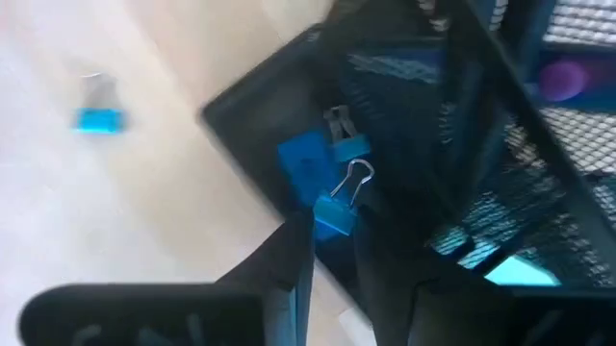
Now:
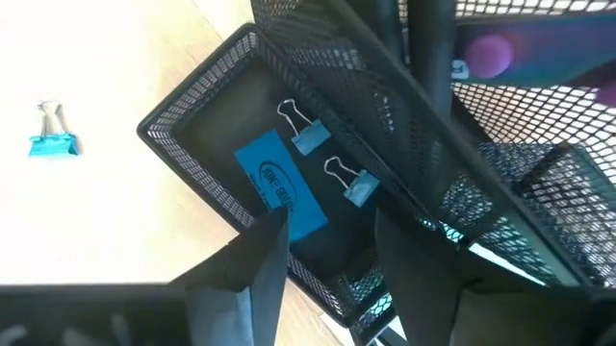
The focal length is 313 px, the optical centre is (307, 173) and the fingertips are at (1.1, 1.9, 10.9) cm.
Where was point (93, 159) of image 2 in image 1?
[139, 136]
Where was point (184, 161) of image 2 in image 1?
[230, 147]
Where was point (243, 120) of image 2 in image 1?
[288, 117]
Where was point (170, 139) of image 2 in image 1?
[218, 125]
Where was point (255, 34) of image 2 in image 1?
[318, 33]
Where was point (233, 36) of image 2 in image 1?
[295, 39]
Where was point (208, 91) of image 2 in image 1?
[260, 86]
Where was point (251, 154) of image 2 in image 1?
[292, 149]
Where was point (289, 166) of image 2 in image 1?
[326, 168]
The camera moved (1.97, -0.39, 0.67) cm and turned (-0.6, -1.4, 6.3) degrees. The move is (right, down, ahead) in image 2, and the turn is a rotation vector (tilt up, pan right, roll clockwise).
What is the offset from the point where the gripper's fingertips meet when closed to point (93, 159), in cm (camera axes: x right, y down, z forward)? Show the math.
Match in image 1: (139, 136)
Lens distortion: small
Corrected for the turn = (139, 136) rotated by (0.6, 1.4, -6.3) degrees = (145, 151)
Shift in x = 145 - 93 = 52 px
Pixels from centre = 145 - 307 = -162 px
Depth = (focal length * move right - pixels from centre * move ahead) / shift = (313 * 1.97 - (-162) * 0.67) / 52 = (616.61 - (-108.54)) / 52 = 725.15 / 52 = 13.9 cm
Right of the camera = (x - centre x) * depth / focal length = (93 - 307) * 13.9 / 313 = -9.5 cm
Down from the camera = (y - centre y) * depth / focal length = (159 - 173) * 13.9 / 313 = -0.6 cm
From the fingertips = (right, down, depth) - fingertips = (-9.5, -0.6, 13.9) - (1.1, 1.9, 10.9) = (-10.6, -2.5, 3.0) cm
Is that point where the fingertips would close? no
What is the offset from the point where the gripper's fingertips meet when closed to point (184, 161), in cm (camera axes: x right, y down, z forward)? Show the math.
Match in image 1: (230, 147)
Lens distortion: small
Corrected for the turn = (230, 147) rotated by (0.6, 1.4, -6.3) degrees = (235, 152)
Shift in x = 235 - 184 = 51 px
Pixels from centre = 235 - 307 = -72 px
Depth = (focal length * move right - pixels from centre * move ahead) / shift = (313 * 1.97 - (-72) * 0.67) / 51 = (616.61 - (-48.24)) / 51 = 664.85 / 51 = 13.0 cm
Right of the camera = (x - centre x) * depth / focal length = (184 - 307) * 13.0 / 313 = -5.1 cm
Down from the camera = (y - centre y) * depth / focal length = (161 - 173) * 13.0 / 313 = -0.5 cm
From the fingertips = (right, down, depth) - fingertips = (-5.1, -0.5, 13.0) - (1.1, 1.9, 10.9) = (-6.2, -2.4, 2.1) cm
Is that point where the fingertips would close? no
